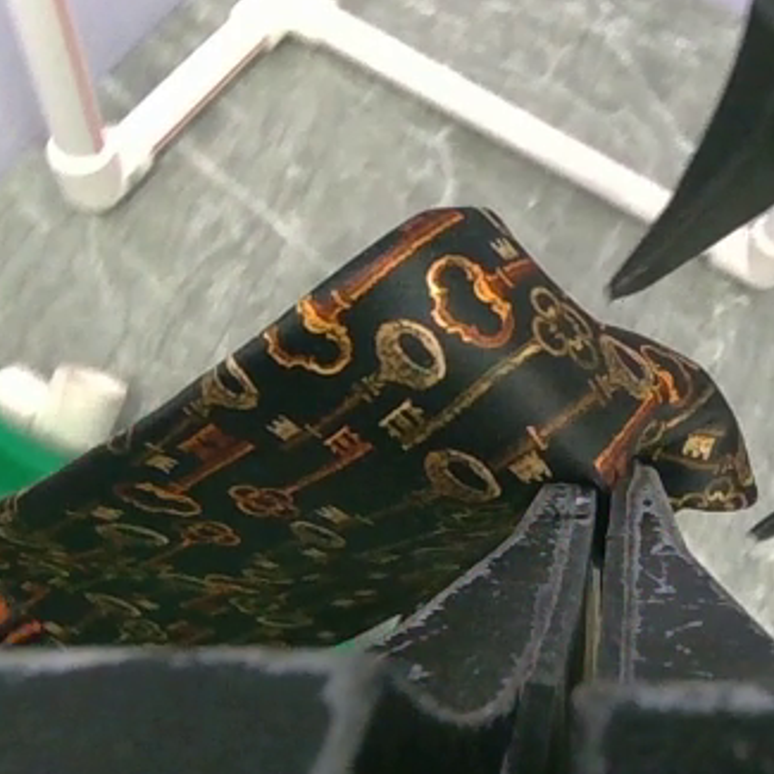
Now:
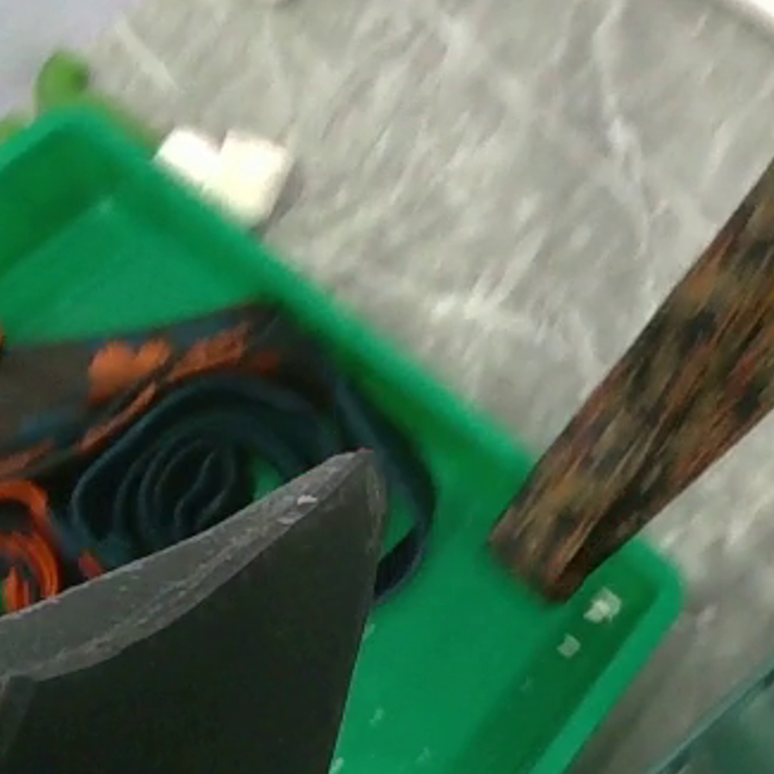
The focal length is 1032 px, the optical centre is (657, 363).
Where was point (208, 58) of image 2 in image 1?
[30, 277]
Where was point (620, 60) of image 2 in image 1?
hidden
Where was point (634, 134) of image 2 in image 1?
hidden
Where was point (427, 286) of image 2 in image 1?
hidden
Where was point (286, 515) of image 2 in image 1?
on the gripper
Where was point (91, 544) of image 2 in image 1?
out of view
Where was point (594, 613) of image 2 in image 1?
out of view
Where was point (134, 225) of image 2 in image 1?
out of view
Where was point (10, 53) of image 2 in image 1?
out of view
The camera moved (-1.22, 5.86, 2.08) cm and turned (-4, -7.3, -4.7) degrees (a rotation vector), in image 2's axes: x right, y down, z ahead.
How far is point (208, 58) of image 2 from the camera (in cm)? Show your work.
In image 1: (30, 277)
Lens distortion: small
With the camera's turn undone = (30, 277) rotated by (4, 7.3, 4.7) degrees = (204, 169)
Disparity in y = 169 - 58 = 111 px
Pixels from centre = 169 - 363 = -194 px
Depth = (focal length * move down - pixels from centre * move ahead) / disparity = (1032 * 5.86 - (-194) * 2.08) / 111 = (6047.52 - (-403.52)) / 111 = 6451.04 / 111 = 58.1 cm
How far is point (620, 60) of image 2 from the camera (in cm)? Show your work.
In image 1: hidden, so can't triangulate
Depth ~ 63.5 cm
